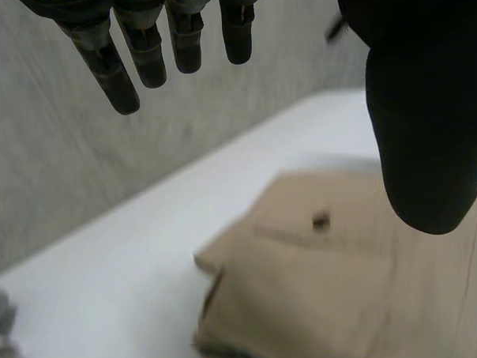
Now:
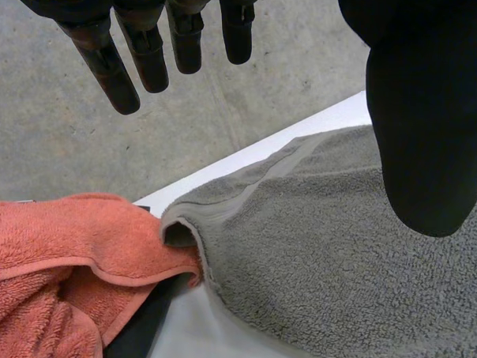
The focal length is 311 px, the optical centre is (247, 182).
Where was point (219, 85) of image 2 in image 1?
[86, 143]
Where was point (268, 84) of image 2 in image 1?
[144, 136]
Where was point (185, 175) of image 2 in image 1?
[52, 242]
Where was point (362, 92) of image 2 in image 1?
[247, 133]
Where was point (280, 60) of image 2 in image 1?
[156, 110]
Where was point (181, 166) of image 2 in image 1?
[46, 233]
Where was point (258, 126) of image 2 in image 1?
[137, 179]
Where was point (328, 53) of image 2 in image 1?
[209, 99]
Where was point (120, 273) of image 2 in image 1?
out of view
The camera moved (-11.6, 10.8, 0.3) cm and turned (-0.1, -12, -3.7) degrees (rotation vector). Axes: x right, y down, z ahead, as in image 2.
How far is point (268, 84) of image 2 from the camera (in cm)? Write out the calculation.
In image 1: (144, 136)
Lens distortion: small
Corrected for the turn = (144, 136) rotated by (0.1, 12, 3.7) degrees = (215, 133)
Disparity in x = 215 − 268 = -53 px
Pixels from centre = 215 − 247 = -32 px
Depth = (focal length × move right − pixels from centre × move ahead) ÷ disparity = (311 × (-11.6) − (-32) × 0.3) ÷ (-53) = (-3607.6 − (-9.6)) ÷ (-53) = -3598 ÷ (-53) = 67.9 cm
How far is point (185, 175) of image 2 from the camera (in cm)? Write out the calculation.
In image 1: (52, 242)
Lens distortion: small
Corrected for the turn = (52, 242) rotated by (0.1, 12, 3.7) degrees = (130, 226)
Disparity in x = 130 − 185 = -55 px
Pixels from centre = 130 − 247 = -117 px
Depth = (focal length × move right − pixels from centre × move ahead) ÷ disparity = (311 × (-11.6) − (-117) × 0.3) ÷ (-55) = (-3607.6 − (-35.1)) ÷ (-55) = -3572.5 ÷ (-55) = 65.0 cm
